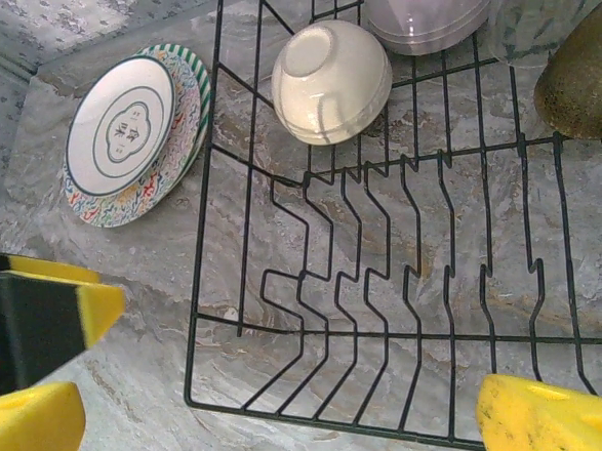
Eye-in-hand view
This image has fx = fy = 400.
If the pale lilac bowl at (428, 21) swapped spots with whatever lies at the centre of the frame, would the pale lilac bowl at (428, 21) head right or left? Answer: left
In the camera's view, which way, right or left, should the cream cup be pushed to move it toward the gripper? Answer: left
